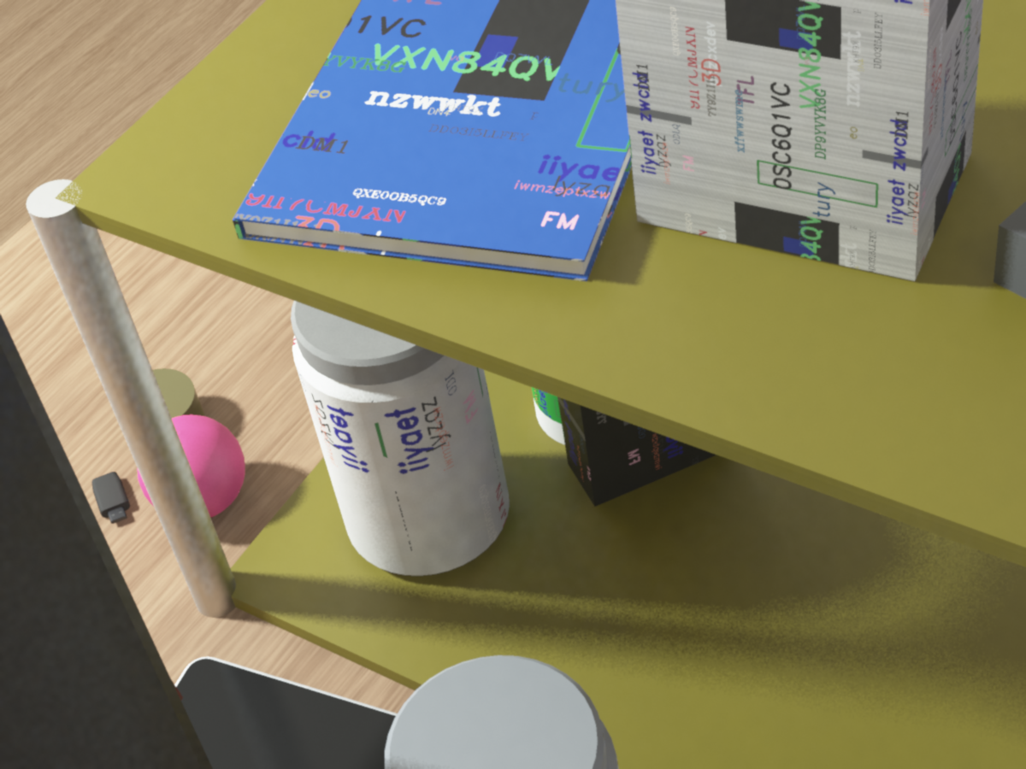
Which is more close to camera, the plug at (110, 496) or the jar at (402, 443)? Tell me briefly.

Going with the jar.

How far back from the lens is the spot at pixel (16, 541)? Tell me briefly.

I'd say 474 millimetres.

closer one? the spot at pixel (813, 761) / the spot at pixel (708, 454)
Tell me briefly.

I'd say the spot at pixel (813, 761).

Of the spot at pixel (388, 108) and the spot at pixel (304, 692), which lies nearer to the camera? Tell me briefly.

The closer one is the spot at pixel (388, 108).

